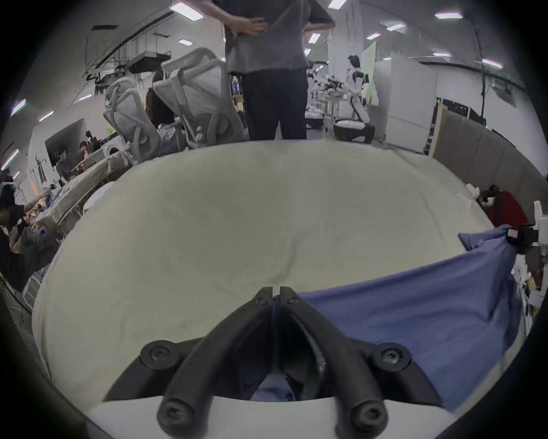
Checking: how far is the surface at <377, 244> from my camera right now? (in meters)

0.251

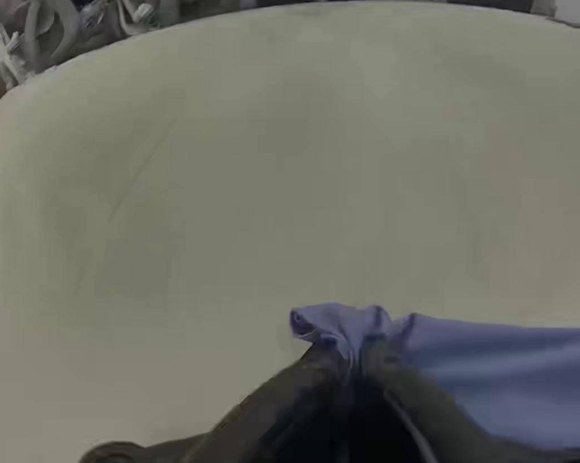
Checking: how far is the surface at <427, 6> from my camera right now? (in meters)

0.448

